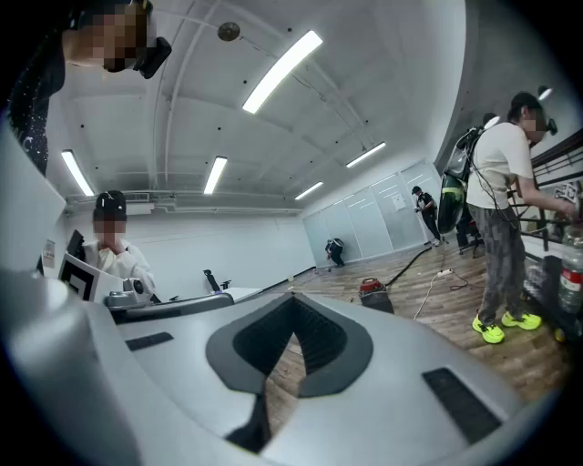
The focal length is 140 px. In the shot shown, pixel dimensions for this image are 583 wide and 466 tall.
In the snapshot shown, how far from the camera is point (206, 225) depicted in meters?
3.949

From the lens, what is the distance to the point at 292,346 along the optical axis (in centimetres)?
129.6

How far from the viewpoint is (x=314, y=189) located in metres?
6.083

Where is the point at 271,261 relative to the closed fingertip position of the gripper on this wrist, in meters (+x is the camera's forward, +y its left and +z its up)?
(5.013, 0.817, -1.147)

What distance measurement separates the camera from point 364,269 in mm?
3513

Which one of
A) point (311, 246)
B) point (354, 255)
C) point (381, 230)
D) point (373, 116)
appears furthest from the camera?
point (311, 246)

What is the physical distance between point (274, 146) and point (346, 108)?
2133mm

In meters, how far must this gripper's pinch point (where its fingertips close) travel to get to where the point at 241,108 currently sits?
3.176

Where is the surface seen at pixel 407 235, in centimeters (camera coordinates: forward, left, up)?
(375.4, -372.5, -16.8)

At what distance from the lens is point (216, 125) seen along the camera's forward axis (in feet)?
7.279

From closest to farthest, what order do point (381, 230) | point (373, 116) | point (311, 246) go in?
point (373, 116), point (381, 230), point (311, 246)

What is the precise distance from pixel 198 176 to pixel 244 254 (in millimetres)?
2876

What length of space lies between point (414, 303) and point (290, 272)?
4624mm

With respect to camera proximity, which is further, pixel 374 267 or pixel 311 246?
pixel 311 246

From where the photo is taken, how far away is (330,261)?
5.924 meters

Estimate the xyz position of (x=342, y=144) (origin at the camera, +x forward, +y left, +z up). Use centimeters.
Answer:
(384.2, -154.0, 273.8)

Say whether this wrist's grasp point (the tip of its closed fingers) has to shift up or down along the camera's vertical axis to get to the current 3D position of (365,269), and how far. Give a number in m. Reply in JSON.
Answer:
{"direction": "down", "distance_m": 1.049}

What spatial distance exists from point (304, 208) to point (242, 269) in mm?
3976

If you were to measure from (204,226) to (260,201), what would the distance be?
2405mm

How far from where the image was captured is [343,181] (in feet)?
16.815

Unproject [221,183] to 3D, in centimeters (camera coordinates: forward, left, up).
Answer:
(434.2, 249.5, 162.8)

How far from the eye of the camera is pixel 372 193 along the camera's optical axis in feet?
14.596

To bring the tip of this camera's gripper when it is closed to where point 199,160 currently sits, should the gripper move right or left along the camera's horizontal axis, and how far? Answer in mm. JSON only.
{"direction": "left", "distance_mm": 2425}

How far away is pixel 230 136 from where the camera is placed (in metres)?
2.644

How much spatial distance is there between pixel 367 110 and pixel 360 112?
0.216m

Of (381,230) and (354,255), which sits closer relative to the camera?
(381,230)
